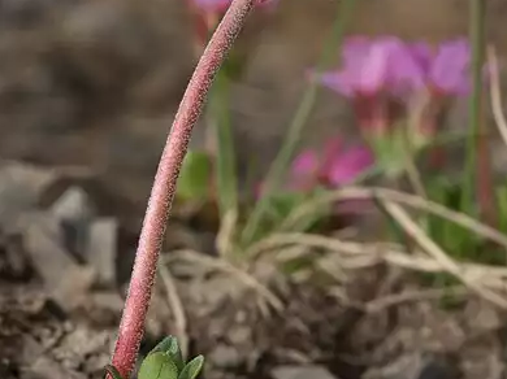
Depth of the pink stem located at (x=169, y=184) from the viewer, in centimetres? around 15.1 centimetres
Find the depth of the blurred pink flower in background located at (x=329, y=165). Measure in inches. around 9.6 inches
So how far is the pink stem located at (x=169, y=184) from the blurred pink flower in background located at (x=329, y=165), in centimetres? around 9.5 centimetres
